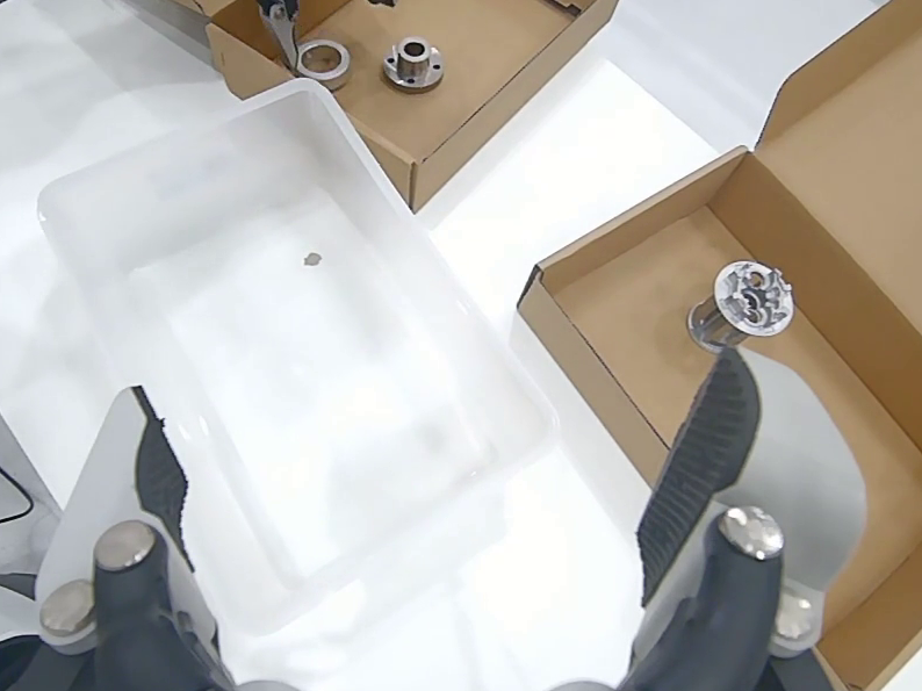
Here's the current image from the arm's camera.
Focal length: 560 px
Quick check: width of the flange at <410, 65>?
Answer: roughly 49mm
